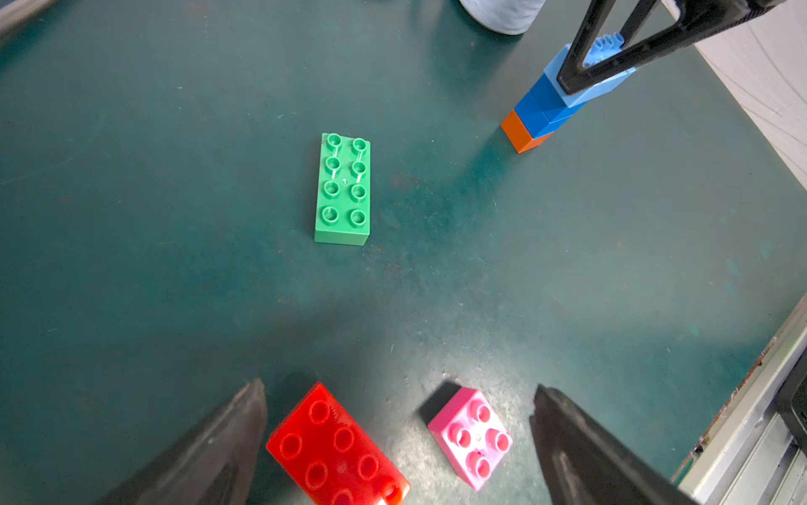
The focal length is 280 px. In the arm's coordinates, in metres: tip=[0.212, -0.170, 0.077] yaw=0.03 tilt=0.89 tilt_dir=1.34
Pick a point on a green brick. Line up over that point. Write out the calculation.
Green brick: at (342, 187)
Where the gripper would land: (363, 390)
Error right in the picture ≈ -0.021 m
Error up in the picture ≈ 0.107 m
Picture right, in the arm's axes = (cos(yaw), sin(yaw)) = (cos(0.03), sin(0.03)) = (1.000, 0.030)
Picture up, in the arm's axes = (-sin(yaw), cos(yaw)) = (-0.030, 1.000)
Move = error right * picture right + error up * picture up = -0.021 * (1.000, 0.030) + 0.107 * (-0.030, 1.000) = (-0.024, 0.106) m
Target = tip + move = (0.212, -0.170) + (-0.024, 0.106) = (0.188, -0.064) m
Distance to move = sqrt((-0.024)^2 + 0.106^2) = 0.109 m
Already lined up (within 0.02 m)? 0.109 >= 0.02, so no
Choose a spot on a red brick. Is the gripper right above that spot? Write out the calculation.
Red brick: at (336, 445)
Where the gripper would land: (363, 390)
Error right in the picture ≈ -0.016 m
Error up in the picture ≈ -0.019 m
Picture right, in the arm's axes = (cos(yaw), sin(yaw)) = (cos(0.03), sin(0.03)) = (1.000, 0.030)
Picture up, in the arm's axes = (-sin(yaw), cos(yaw)) = (-0.030, 1.000)
Move = error right * picture right + error up * picture up = -0.016 * (1.000, 0.030) + (-0.019) * (-0.030, 1.000) = (-0.015, -0.019) m
Target = tip + move = (0.212, -0.170) + (-0.015, -0.019) = (0.197, -0.189) m
Distance to move = sqrt((-0.015)^2 + (-0.019)^2) = 0.024 m
Lined up (within 0.02 m)? 0.024 >= 0.02, so no
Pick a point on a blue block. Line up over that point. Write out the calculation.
Blue block: at (541, 114)
Where the gripper would land: (363, 390)
Error right in the picture ≈ 0.127 m
Error up in the picture ≈ 0.184 m
Picture right, in the arm's axes = (cos(yaw), sin(yaw)) = (cos(0.03), sin(0.03)) = (1.000, 0.030)
Picture up, in the arm's axes = (-sin(yaw), cos(yaw)) = (-0.030, 1.000)
Move = error right * picture right + error up * picture up = 0.127 * (1.000, 0.030) + 0.184 * (-0.030, 1.000) = (0.121, 0.188) m
Target = tip + move = (0.212, -0.170) + (0.121, 0.188) = (0.333, 0.018) m
Distance to move = sqrt(0.121^2 + 0.188^2) = 0.224 m
Already lined up (within 0.02 m)? 0.224 >= 0.02, so no
